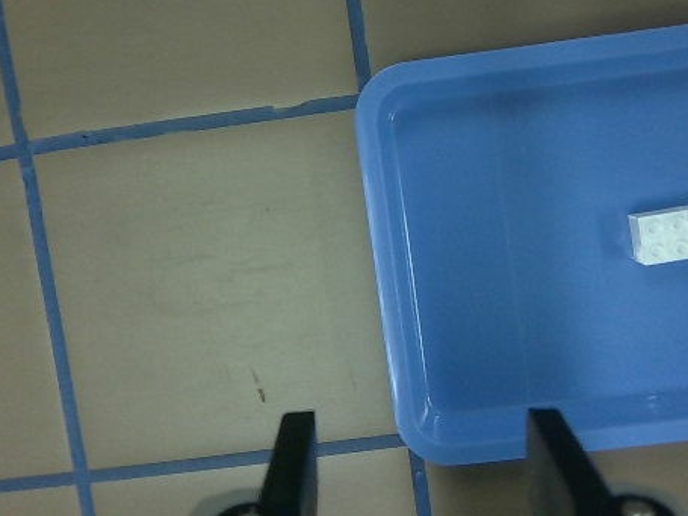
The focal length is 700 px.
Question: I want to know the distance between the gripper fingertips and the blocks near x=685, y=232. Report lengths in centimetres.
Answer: My estimate: 35.4 centimetres.

